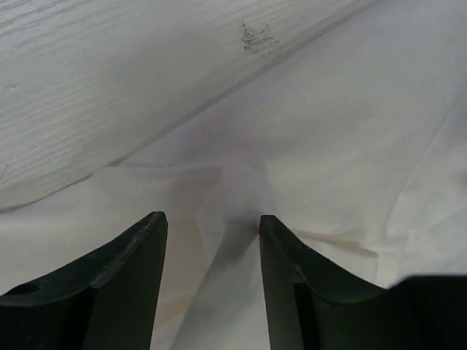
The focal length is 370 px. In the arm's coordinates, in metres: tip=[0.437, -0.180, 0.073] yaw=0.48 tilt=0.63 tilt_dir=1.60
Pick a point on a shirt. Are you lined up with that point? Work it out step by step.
Shirt: at (350, 137)
Spot straight below the gripper: (190, 189)
Gap right in the picture ≈ 0.089 m
Gap up in the picture ≈ 0.021 m
Picture right, in the arm's axes = (cos(yaw), sin(yaw)) = (cos(0.48), sin(0.48)) = (0.887, 0.462)
Picture up, in the arm's axes = (-sin(yaw), cos(yaw)) = (-0.462, 0.887)
Move = gap right × picture right + gap up × picture up = 0.089 × (0.887, 0.462) + 0.021 × (-0.462, 0.887) = (0.069, 0.060) m
Target = tip + move = (0.437, -0.180) + (0.069, 0.060) = (0.506, -0.120) m
Distance to move = √(0.069² + 0.060²) = 0.091 m
Lined up (within 0.02 m)? 0.091 ≥ 0.02, so no
